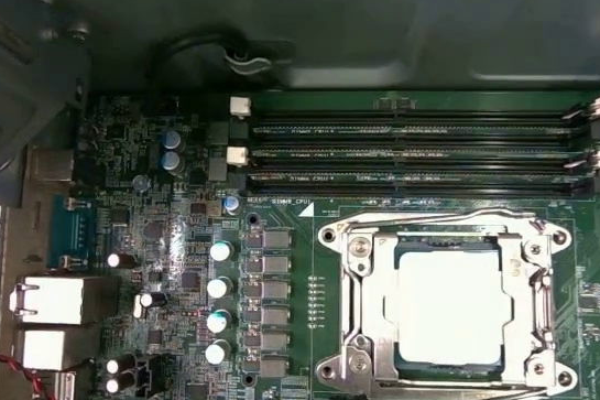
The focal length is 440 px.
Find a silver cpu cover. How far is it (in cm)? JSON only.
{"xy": [446, 291], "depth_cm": 16.9}
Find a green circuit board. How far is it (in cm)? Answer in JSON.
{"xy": [165, 219], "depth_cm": 18.7}
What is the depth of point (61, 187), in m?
0.178
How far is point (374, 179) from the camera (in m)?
0.183
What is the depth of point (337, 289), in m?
0.179
